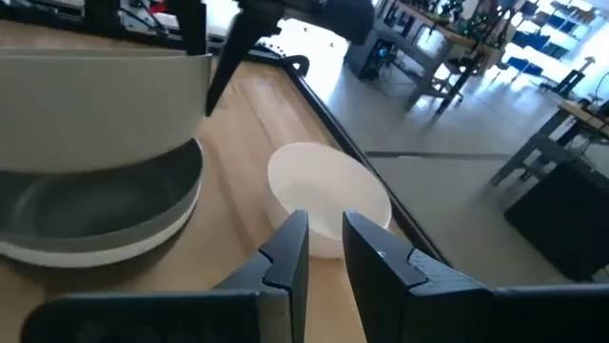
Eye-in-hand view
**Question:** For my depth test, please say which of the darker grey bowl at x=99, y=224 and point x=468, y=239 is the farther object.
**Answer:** Point x=468, y=239 is more distant.

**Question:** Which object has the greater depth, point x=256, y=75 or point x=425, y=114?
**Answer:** Point x=425, y=114 is the farther one.

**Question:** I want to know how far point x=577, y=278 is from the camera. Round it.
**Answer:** 2.0 m from the camera.

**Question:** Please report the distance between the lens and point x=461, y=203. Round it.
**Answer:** 2.3 m from the camera.

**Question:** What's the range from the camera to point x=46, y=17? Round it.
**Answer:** Somewhere near 0.5 m.

